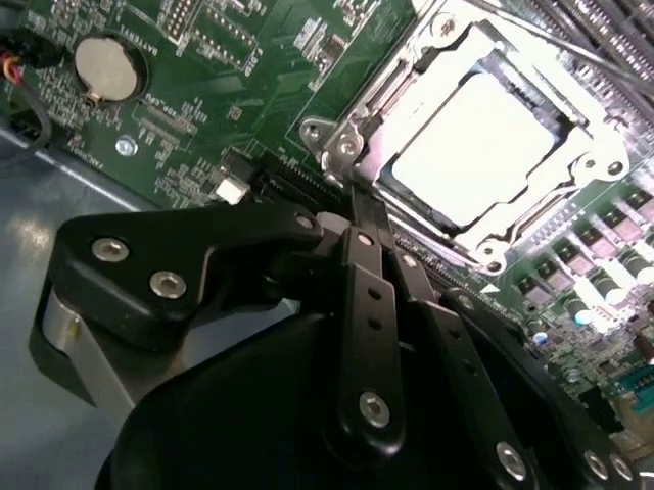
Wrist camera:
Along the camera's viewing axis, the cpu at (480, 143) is 13.6 centimeters out.
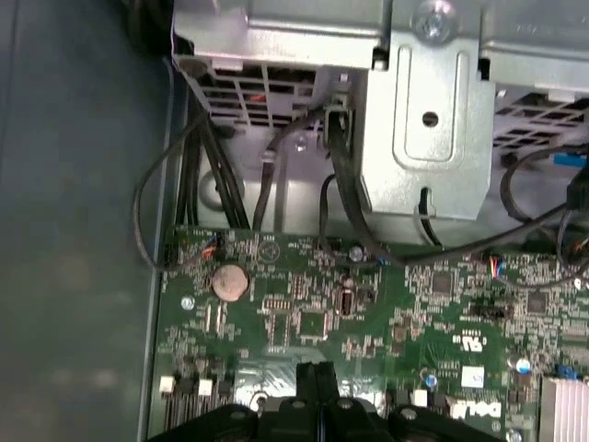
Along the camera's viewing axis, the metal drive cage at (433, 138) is 13.3 centimeters out.
